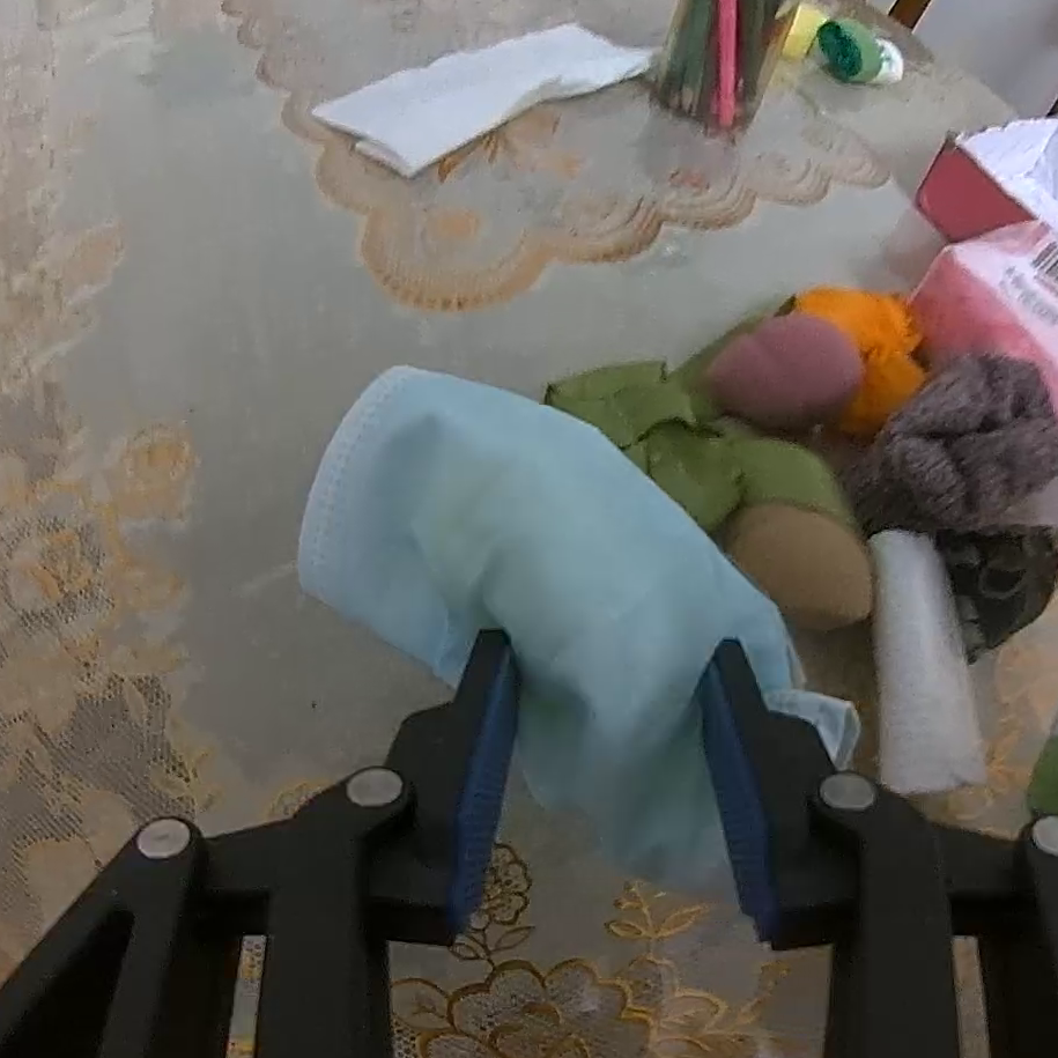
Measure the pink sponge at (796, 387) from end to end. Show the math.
Physical span: about 3.8 cm
Edges: (752, 331), (823, 420)
Span in pixels = sqrt((823 - 752)^2 + (420 - 331)^2) = 114 px
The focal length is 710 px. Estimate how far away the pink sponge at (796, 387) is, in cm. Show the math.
Depth = focal length * physical span / span in pixels = 710 * 3.8 / 114 = 23.7 cm
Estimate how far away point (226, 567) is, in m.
0.185
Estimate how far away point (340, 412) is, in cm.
21.7
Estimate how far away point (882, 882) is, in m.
0.060
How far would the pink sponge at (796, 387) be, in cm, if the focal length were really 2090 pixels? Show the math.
Depth = focal length * physical span / span in pixels = 2090 * 3.8 / 114 = 69.7 cm
